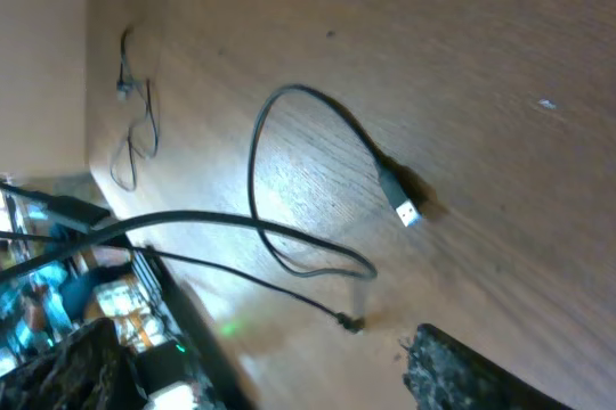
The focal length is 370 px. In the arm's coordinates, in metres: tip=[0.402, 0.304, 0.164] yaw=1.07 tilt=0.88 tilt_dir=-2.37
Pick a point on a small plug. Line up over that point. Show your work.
Small plug: pixel (354, 325)
Going straight down, the gripper lands at: (504, 227)
Error right in the image ~ -0.099 m
Error up in the image ~ -0.104 m
Image right, in the arm's axes = (cos(yaw), sin(yaw)) = (cos(1.07), sin(1.07)) = (0.480, 0.877)
Image up, in the arm's axes = (-sin(yaw), cos(yaw)) = (-0.877, 0.480)
Move = error right * image right + error up * image up = -0.099 * (0.480, 0.877) + (-0.104) * (-0.877, 0.480) = (0.044, -0.137) m
Target = tip + move = (0.402, 0.304) + (0.044, -0.137) = (0.446, 0.167) m
Distance to move = sqrt(0.044**2 + (-0.137)**2) = 0.144 m
Lined up to begin with (within 0.02 m)? 0.144 >= 0.02, so no
